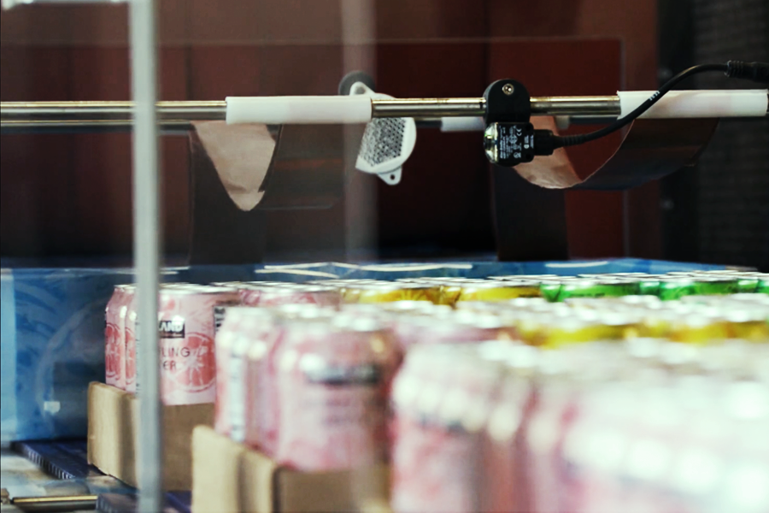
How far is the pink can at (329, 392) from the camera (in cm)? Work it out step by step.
Opposite edges: (340, 314), (340, 469)
True span ≈ 10.7 cm
Span in pixels = 469 − 314 = 155 px
Focal length ≈ 3750 px
Distance = focal length × true span / span in pixels = 3750 × 10.7 / 155 = 258.9 cm
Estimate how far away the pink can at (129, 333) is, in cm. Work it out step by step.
Opposite edges: (129, 285), (129, 391)
True span ≈ 8.0 cm
Span in pixels = 391 − 285 = 106 px
Distance = focal length × true span / span in pixels = 3750 × 8.0 / 106 = 283.0 cm
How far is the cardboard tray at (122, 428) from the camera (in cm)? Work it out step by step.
Opposite edges: (87, 400), (212, 424)
True span ≈ 9.3 cm
Span in pixels = √((212 − 87)² + (424 − 400)²) = 127 px
Distance = focal length × true span / span in pixels = 3750 × 9.3 / 127 = 274.6 cm
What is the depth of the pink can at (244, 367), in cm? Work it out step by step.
Opposite edges: (248, 306), (229, 438)
True span ≈ 9.3 cm
Span in pixels = √((248 − 229)² + (438 − 306)²) = 133 px
Distance = focal length × true span / span in pixels = 3750 × 9.3 / 133 = 262.2 cm
